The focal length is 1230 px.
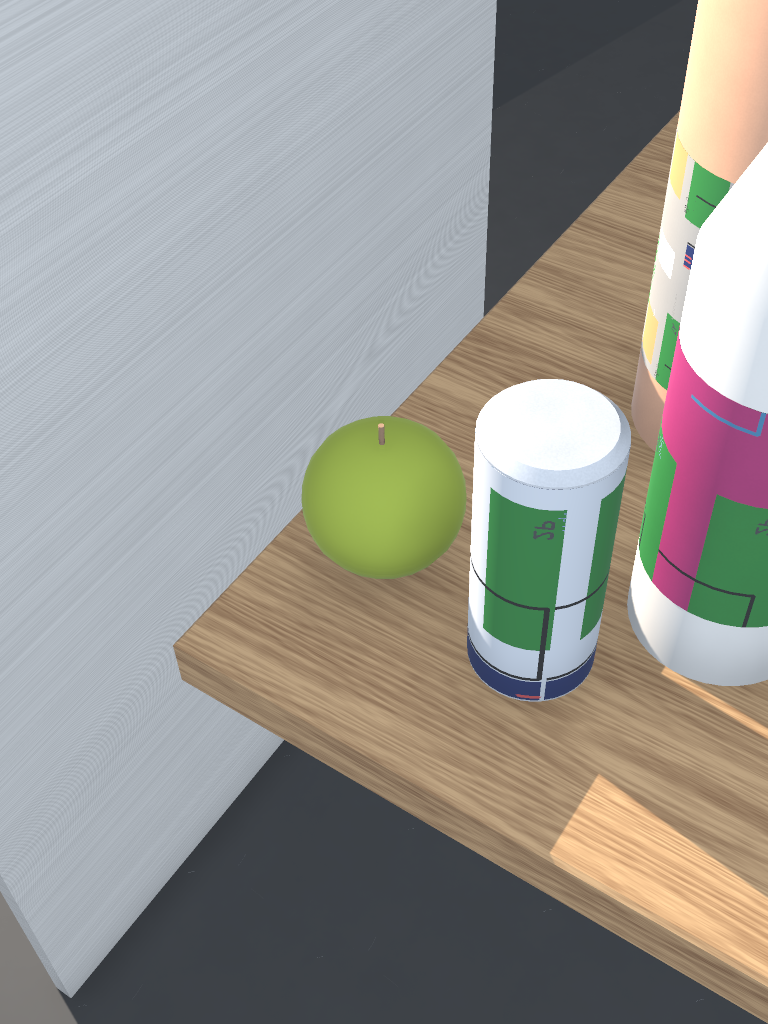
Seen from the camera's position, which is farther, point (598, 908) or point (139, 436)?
point (139, 436)

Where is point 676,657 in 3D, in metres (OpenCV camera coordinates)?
(0.120, 0.059, 0.503)

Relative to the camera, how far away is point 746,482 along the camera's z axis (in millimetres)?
420

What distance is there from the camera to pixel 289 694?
1.665 feet

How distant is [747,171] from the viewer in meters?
0.379

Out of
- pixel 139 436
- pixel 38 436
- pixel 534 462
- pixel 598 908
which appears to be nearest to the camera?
pixel 534 462

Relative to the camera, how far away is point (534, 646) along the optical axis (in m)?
0.469

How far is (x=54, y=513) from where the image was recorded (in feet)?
2.905

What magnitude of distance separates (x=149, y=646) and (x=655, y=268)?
2.157 feet

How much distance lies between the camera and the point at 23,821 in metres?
1.016

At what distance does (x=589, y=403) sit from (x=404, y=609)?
150 mm

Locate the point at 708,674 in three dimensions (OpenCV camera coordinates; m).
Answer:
(0.132, 0.066, 0.501)

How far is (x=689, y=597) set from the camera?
18.68 inches

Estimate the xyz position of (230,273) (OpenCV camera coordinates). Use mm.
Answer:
(-118, -184, 950)

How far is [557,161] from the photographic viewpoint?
2.201 metres

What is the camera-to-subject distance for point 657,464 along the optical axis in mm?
462

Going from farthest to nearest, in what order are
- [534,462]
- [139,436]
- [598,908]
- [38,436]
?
[139,436], [38,436], [598,908], [534,462]

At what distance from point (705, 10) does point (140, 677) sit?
0.784 metres

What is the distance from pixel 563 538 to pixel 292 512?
792mm

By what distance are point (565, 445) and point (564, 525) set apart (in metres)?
0.028

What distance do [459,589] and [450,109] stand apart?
725 mm

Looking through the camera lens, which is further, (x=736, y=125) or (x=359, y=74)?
(x=359, y=74)
